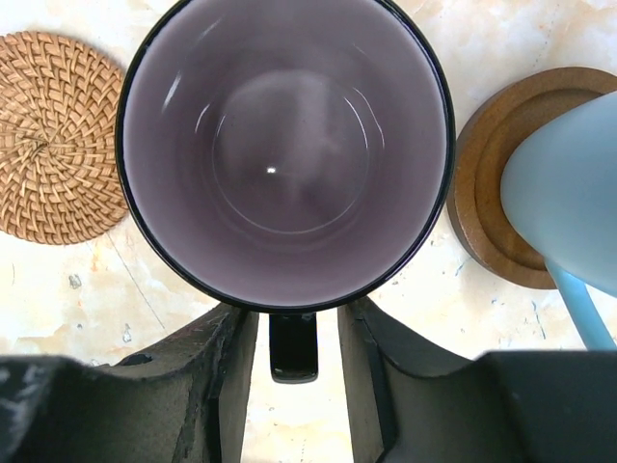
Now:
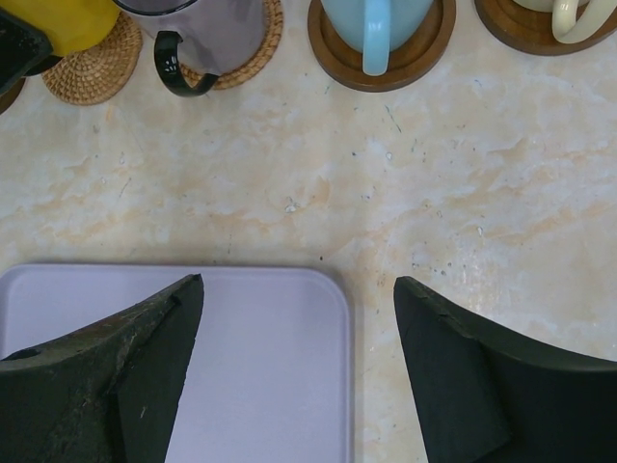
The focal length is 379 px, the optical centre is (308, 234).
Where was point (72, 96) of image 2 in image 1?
[24, 228]
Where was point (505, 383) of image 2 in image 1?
on the gripper
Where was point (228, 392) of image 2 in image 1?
out of view
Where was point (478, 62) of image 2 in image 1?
out of view
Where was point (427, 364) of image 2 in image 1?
on the gripper
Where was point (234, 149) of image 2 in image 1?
hidden
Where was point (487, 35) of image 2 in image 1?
out of view
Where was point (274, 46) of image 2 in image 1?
hidden
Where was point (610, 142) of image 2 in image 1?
out of view
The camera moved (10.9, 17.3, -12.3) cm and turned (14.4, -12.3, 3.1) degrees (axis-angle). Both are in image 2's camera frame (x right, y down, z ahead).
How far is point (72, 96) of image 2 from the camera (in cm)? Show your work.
Same point in image 1: (24, 228)
Lens distortion: small
Corrected for the turn = (24, 228) rotated by (-14.4, 12.3, -3.1) degrees = (131, 332)
Parallax in y = 332 − 96 = 236 px
Pixels from centre = 332 − 234 = 98 px
Depth = (focal length × move down − pixels from centre × move ahead) ÷ parallax = (379 × 17.3 − 98 × (-12.3)) ÷ 236 = (6556.7 − (-1205.4)) ÷ 236 = 7762.1 ÷ 236 = 32.9 cm
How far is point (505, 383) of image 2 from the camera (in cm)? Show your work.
Same point in image 1: it moves with the camera, so can't triangulate
Depth by eye ≈ 7.1 cm
